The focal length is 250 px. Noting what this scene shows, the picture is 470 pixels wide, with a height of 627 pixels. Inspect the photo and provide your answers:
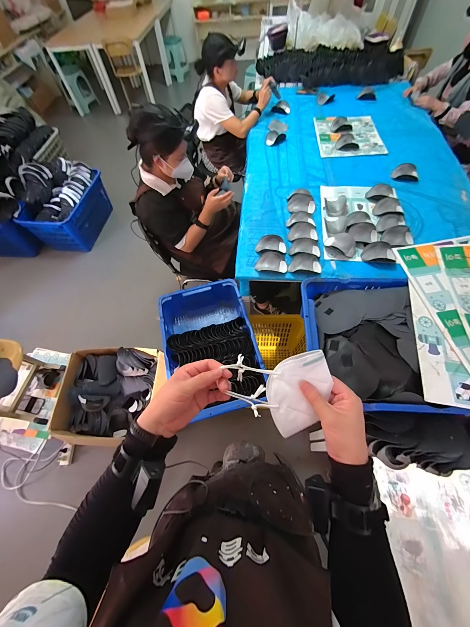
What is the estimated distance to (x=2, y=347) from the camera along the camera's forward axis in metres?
1.163

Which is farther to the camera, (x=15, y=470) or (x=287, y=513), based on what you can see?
(x=15, y=470)

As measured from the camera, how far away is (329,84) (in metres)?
1.951

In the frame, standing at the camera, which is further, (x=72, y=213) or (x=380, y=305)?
(x=72, y=213)

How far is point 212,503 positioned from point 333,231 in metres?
1.159

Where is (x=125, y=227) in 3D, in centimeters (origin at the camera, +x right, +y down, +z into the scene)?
(-97.7, -76.8, 220.0)

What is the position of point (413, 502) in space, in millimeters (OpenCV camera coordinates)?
(498, 528, 687)

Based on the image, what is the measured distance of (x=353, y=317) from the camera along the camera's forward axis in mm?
800

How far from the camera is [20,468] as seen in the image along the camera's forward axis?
4.630ft

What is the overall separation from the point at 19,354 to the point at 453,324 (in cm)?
175.8

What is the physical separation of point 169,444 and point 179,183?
4.205ft

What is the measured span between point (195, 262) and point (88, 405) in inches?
36.89

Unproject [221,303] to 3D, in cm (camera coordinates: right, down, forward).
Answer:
(-8.1, -5.6, 142.8)

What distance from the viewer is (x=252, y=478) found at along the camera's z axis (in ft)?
1.615

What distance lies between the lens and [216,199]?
46.27 inches

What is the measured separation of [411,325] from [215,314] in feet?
3.096

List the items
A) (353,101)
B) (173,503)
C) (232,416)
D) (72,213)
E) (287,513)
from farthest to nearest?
(72,213)
(353,101)
(232,416)
(173,503)
(287,513)

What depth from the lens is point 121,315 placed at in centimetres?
214.5

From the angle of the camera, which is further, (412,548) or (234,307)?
(234,307)

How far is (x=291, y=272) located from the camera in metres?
1.083

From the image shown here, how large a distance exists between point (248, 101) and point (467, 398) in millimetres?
2415

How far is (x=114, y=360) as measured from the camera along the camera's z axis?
1.305 m

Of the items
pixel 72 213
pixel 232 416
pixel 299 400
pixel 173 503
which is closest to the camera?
pixel 299 400
